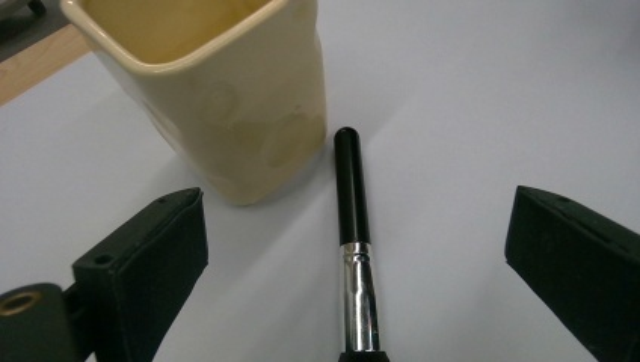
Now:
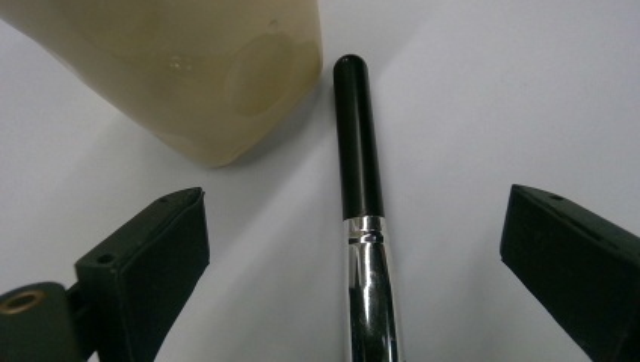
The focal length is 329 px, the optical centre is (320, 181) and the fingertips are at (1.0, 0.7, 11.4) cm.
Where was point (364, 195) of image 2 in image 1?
[356, 226]
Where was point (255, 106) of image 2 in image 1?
[278, 161]
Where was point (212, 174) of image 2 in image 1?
[238, 210]
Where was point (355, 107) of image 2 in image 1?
[350, 164]
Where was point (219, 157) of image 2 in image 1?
[247, 197]
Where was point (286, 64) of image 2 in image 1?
[302, 133]
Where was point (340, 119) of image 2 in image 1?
[338, 173]
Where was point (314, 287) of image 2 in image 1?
[316, 298]
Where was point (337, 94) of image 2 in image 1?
[337, 154]
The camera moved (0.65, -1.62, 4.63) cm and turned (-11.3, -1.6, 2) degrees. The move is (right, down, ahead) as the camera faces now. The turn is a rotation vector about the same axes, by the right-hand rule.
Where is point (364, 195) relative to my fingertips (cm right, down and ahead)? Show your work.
Match in image 1: (356, 226)
Lens distortion: small
With the camera's turn undone = (356, 226) rotated by (11.3, 1.6, -2) degrees = (365, 159)
Disparity in y = 159 - 195 = -36 px
Pixels from centre = 159 - 181 = -22 px
Depth = (focal length * move down - pixels from centre * move ahead) / disparity = (329 * (-1.62) - (-22) * 4.63) / (-36) = (-532.98 - (-101.86)) / (-36) = -431.12 / (-36) = 12.0 cm
Right of the camera = (x - centre x) * depth / focal length = (364 - 320) * 12.0 / 329 = 1.6 cm
Down from the camera = (y - centre y) * depth / focal length = (195 - 181) * 12.0 / 329 = 0.5 cm
Offset = (right, down, depth) - fingertips = (1.6, 0.5, 12.0) - (1.0, 0.7, 11.4) = (0.6, -0.2, 0.6) cm
Between the fingers? maybe
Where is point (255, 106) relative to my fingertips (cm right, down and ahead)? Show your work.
Match in image 1: (278, 161)
Lens distortion: small
With the camera's turn undone = (278, 161) rotated by (11.3, 1.6, -2) degrees = (284, 96)
Disparity in x = 284 - 255 = 29 px
Pixels from centre = 284 - 320 = -36 px
Depth = (focal length * move right - pixels from centre * move ahead) / disparity = (329 * 0.65 - (-36) * 4.63) / 29 = (213.85 - (-166.68)) / 29 = 380.53 / 29 = 13.1 cm
Right of the camera = (x - centre x) * depth / focal length = (255 - 320) * 13.1 / 329 = -2.6 cm
Down from the camera = (y - centre y) * depth / focal length = (106 - 181) * 13.1 / 329 = -3.0 cm
Offset = (right, down, depth) - fingertips = (-2.6, -3.0, 13.1) - (1.0, 0.7, 11.4) = (-3.6, -3.7, 1.7) cm
Between the fingers? no
